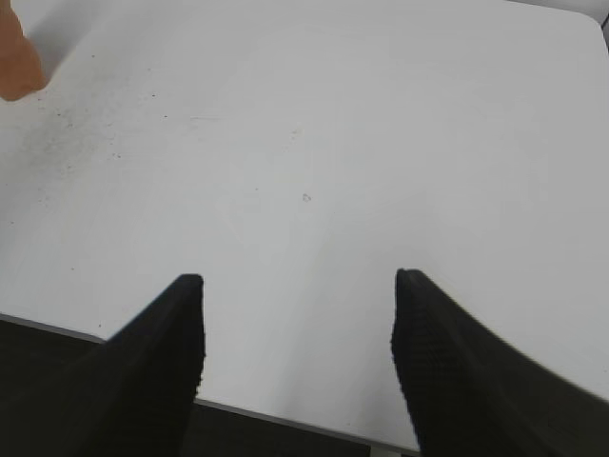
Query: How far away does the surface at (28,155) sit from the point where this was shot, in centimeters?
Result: 43.3 cm
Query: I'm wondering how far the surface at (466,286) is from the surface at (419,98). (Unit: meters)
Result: 0.224 m
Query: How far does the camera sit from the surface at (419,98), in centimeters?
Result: 50.7 cm
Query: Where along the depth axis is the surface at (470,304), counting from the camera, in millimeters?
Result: 367 mm
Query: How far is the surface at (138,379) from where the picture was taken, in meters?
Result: 0.075 m
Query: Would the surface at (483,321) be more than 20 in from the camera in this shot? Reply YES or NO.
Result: NO
